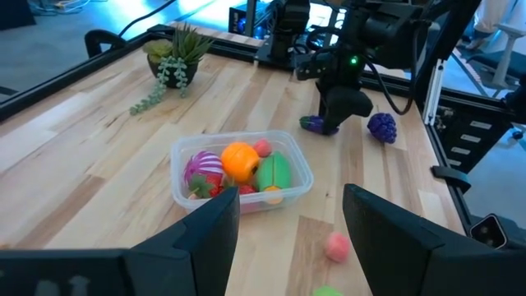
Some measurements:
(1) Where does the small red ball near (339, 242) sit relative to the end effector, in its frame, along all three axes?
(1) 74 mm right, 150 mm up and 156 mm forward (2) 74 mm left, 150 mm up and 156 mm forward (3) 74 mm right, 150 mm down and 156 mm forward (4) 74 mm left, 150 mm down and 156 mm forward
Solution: 3
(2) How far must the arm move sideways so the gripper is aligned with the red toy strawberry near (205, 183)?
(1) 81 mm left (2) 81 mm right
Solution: 1
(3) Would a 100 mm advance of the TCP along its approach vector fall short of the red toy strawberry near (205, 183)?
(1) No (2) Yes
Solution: 2
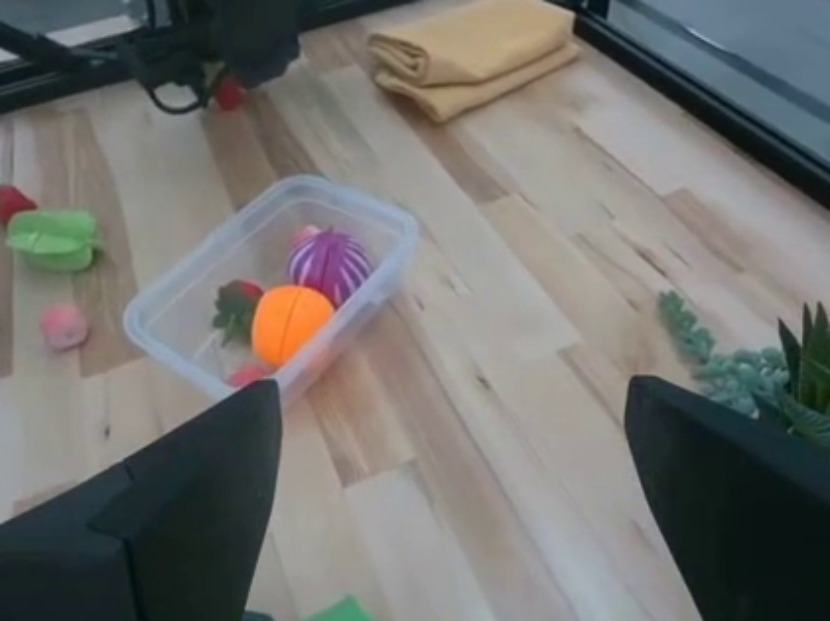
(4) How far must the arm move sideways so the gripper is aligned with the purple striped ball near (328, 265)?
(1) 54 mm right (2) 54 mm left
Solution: 2
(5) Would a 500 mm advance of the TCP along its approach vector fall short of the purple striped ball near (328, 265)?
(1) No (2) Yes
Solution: 1
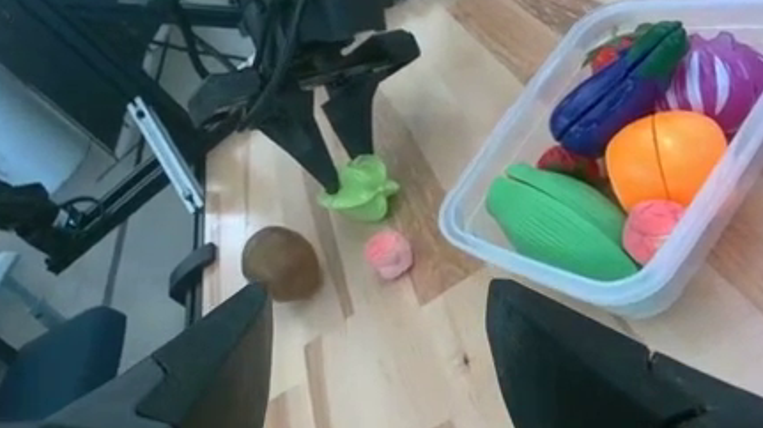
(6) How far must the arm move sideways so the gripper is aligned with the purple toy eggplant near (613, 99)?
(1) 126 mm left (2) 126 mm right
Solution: 2
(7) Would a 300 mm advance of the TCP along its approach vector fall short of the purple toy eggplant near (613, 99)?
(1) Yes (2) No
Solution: 2
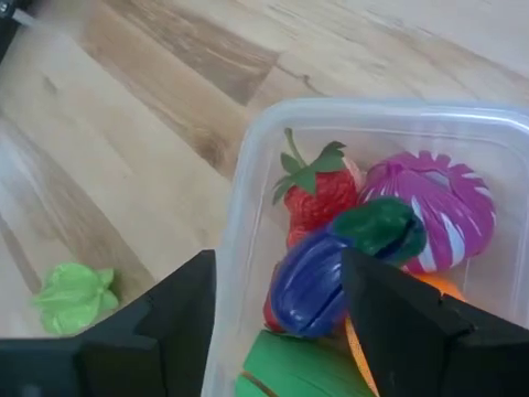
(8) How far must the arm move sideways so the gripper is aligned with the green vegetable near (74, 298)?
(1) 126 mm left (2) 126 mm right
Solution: 1
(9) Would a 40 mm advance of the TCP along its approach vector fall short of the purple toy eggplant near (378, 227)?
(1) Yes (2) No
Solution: 2
